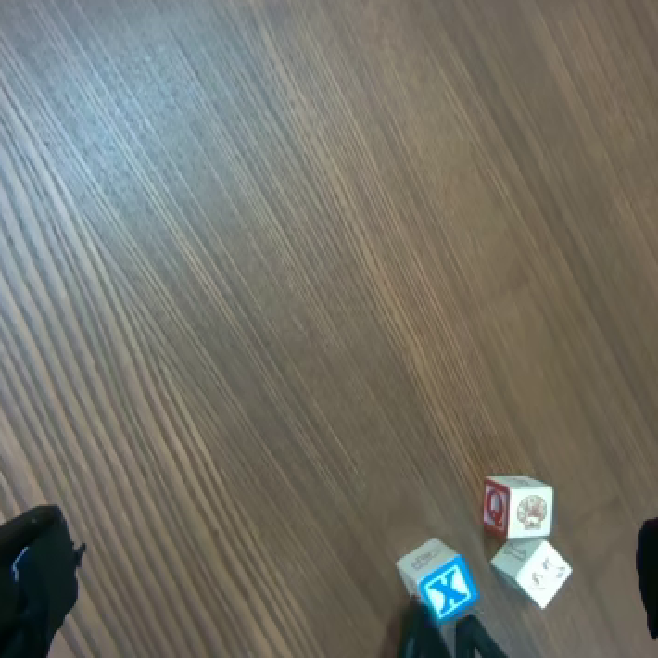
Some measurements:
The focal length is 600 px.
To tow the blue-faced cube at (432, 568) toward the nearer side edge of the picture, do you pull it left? No.
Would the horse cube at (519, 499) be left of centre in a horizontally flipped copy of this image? Yes.
